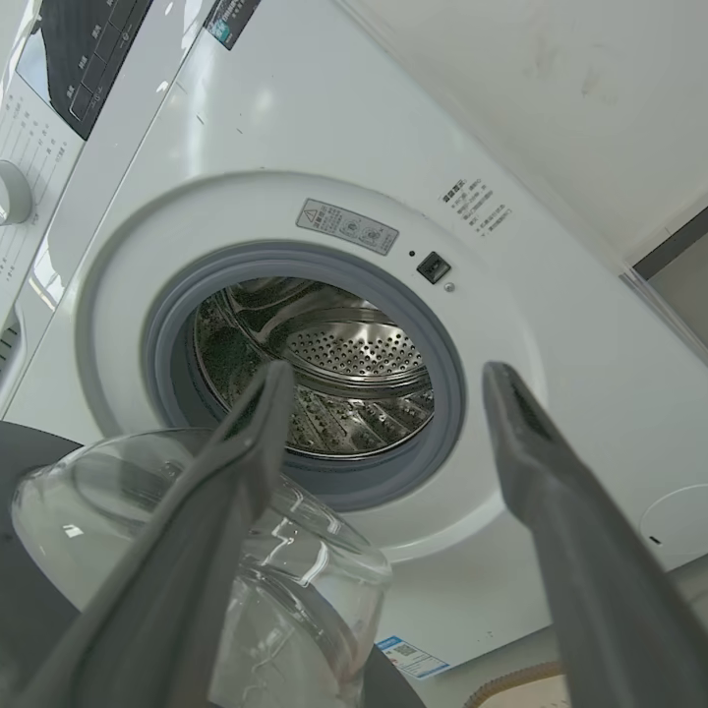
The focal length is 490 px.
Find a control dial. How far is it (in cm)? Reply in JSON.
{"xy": [3, 183], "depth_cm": 40.5}
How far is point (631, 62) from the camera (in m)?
0.789
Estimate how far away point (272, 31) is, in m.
0.327
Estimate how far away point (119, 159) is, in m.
0.390
